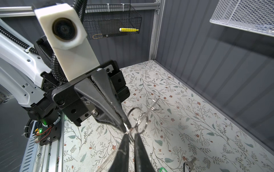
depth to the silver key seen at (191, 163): 0.341m
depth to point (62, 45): 0.105m
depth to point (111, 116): 0.094m
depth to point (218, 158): 0.350m
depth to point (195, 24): 0.519m
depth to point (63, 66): 0.121m
